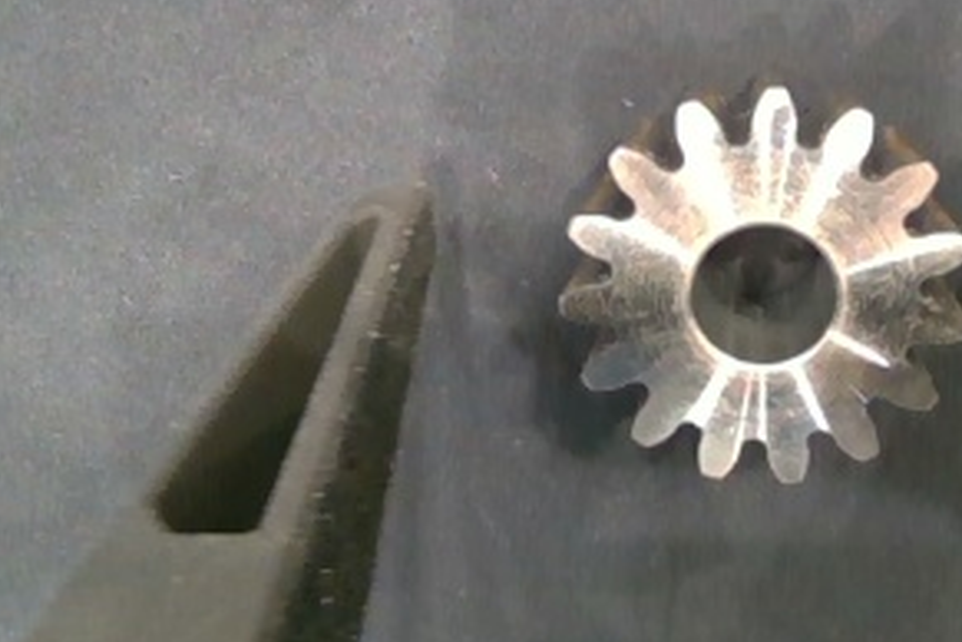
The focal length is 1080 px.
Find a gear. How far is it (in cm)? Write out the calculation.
Position in the image: (765, 302)
Edges: (753, 442), (782, 89)
Apparent size = sqrt((782 - 753)^2 + (442 - 89)^2) = 354 px
True size: about 3.8 cm
Distance from the camera = focal length * true size / apparent size = 1080 * 3.8 / 354 = 11.6 cm
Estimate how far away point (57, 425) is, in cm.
15.0
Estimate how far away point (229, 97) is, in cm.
13.6
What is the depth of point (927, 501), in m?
0.14
